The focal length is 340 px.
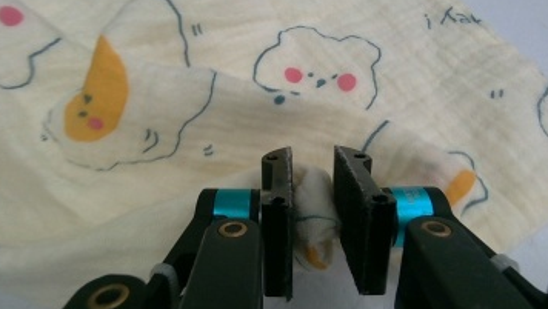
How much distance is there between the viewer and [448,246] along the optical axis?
0.06 meters

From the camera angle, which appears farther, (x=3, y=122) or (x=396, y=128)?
(x=3, y=122)

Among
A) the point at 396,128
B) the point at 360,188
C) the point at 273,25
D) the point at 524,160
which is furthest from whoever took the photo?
the point at 273,25

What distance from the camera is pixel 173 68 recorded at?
126 millimetres

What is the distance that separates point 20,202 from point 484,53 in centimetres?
19.1

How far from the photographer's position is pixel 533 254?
11.1 cm

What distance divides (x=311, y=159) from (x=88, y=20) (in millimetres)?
128

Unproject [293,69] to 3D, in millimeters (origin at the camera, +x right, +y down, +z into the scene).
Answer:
(8, -37, 146)

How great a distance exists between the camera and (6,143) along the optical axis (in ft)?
0.37

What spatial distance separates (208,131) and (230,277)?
6.8 cm

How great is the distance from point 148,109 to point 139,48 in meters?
0.04

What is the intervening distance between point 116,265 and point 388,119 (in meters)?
0.11

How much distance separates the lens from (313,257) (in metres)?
0.09

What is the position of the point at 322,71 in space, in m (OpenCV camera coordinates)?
(0.021, -0.036, 0.146)

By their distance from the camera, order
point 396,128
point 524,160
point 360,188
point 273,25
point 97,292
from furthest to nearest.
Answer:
point 273,25 → point 524,160 → point 396,128 → point 360,188 → point 97,292

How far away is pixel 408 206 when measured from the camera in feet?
0.25

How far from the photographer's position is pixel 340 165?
92 mm

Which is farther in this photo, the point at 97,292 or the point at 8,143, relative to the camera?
the point at 8,143

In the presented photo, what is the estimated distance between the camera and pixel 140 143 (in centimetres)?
11.3

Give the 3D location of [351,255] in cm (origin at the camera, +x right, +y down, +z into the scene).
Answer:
(1.9, 2.5, 8.2)

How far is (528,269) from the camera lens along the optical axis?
109 mm

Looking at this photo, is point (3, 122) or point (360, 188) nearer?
point (360, 188)

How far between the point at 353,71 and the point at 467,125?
0.168 feet
